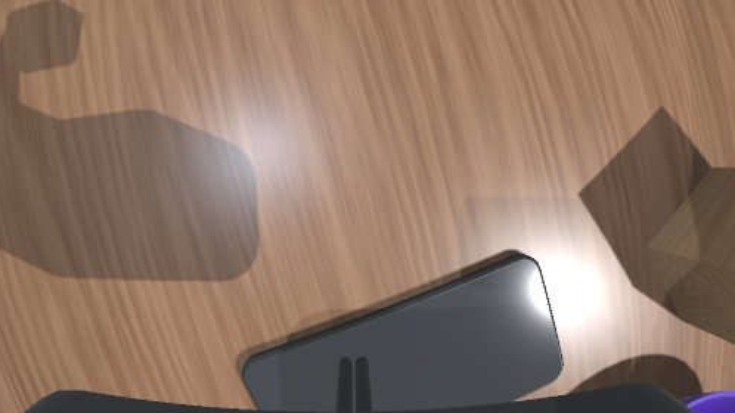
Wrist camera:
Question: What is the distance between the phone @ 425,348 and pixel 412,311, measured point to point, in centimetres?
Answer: 1.9 cm

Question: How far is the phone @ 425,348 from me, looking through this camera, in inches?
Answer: 7.4 in

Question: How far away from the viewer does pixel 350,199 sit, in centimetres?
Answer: 18.9 cm

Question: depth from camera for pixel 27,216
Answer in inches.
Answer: 7.1 in

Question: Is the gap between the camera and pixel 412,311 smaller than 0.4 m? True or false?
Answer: True

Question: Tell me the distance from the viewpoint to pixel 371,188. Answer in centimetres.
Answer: 19.0 cm

